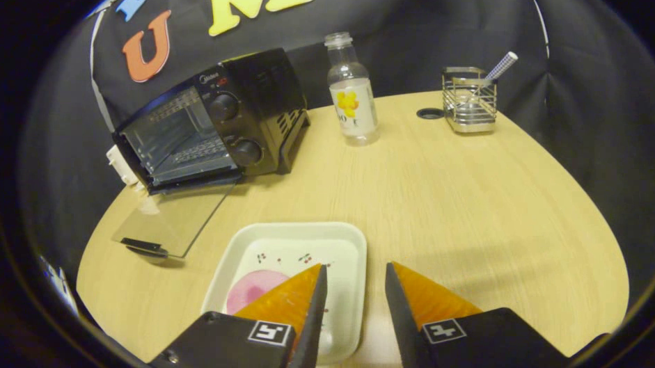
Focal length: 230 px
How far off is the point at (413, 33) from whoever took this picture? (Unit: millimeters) 444 mm
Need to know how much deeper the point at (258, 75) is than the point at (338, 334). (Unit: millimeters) 147 mm
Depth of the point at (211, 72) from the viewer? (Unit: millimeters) 207 mm
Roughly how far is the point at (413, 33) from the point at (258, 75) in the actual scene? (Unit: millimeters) 468 mm
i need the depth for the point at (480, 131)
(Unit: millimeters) 281 mm
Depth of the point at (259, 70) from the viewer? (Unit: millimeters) 281 mm
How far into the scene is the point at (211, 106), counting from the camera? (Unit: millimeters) 232 mm
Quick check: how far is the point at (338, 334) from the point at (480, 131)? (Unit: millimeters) 354 mm
